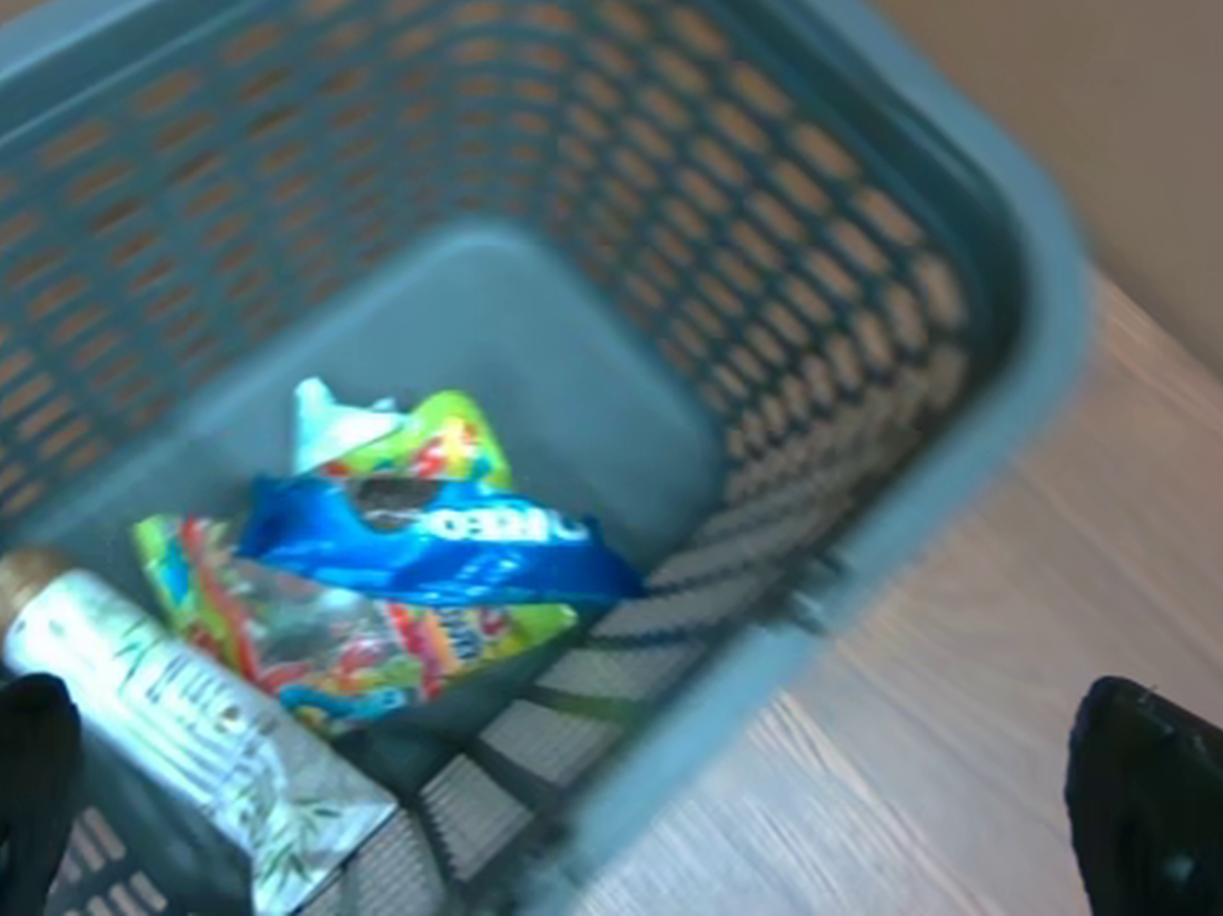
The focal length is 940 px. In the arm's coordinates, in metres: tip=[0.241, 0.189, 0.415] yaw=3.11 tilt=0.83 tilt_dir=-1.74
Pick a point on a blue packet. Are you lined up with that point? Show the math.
Blue packet: pixel (426, 541)
Going straight down, the gripper lands at: (430, 752)
Gap right in the picture ≈ -0.010 m
Gap up in the picture ≈ 0.088 m
Picture right, in the arm's axes = (cos(yaw), sin(yaw)) = (cos(3.11), sin(3.11)) = (-1.000, 0.032)
Picture up, in the arm's axes = (-sin(yaw), cos(yaw)) = (-0.032, -1.000)
Move = gap right × picture right + gap up × picture up = -0.010 × (-1.000, 0.032) + 0.088 × (-0.032, -1.000) = (0.007, -0.088) m
Target = tip + move = (0.241, 0.189) + (0.007, -0.088) = (0.248, 0.101) m
Length of the move = √(0.007² + (-0.088)²) = 0.088 m
Lined up (within 0.02 m)? 0.088 ≥ 0.02, so no
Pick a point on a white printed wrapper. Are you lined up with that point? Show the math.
White printed wrapper: pixel (195, 726)
Going straight down, the gripper lands at: (430, 752)
Gap right in the picture ≈ -0.104 m
Gap up in the picture ≈ 0.009 m
Picture right, in the arm's axes = (cos(yaw), sin(yaw)) = (cos(3.11), sin(3.11)) = (-1.000, 0.032)
Picture up, in the arm's axes = (-sin(yaw), cos(yaw)) = (-0.032, -1.000)
Move = gap right × picture right + gap up × picture up = -0.104 × (-1.000, 0.032) + 0.009 × (-0.032, -1.000) = (0.104, -0.012) m
Target = tip + move = (0.241, 0.189) + (0.104, -0.012) = (0.345, 0.177) m
Length of the move = √(0.104² + (-0.012)²) = 0.105 m
Lined up (within 0.02 m)? 0.105 ≥ 0.02, so no
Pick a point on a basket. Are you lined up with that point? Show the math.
Basket: pixel (490, 137)
Going straight down, the gripper lands at: (430, 752)
Gap right in the picture ≈ 0.010 m
Gap up in the picture ≈ 0.299 m
Picture right, in the arm's axes = (cos(yaw), sin(yaw)) = (cos(3.11), sin(3.11)) = (-1.000, 0.032)
Picture up, in the arm's axes = (-sin(yaw), cos(yaw)) = (-0.032, -1.000)
Move = gap right × picture right + gap up × picture up = 0.010 × (-1.000, 0.032) + 0.299 × (-0.032, -1.000) = (-0.020, -0.299) m
Target = tip + move = (0.241, 0.189) + (-0.020, -0.299) = (0.221, -0.110) m
Length of the move = √((-0.020)² + (-0.299)²) = 0.300 m
Lined up (within 0.02 m)? 0.300 ≥ 0.02, so no
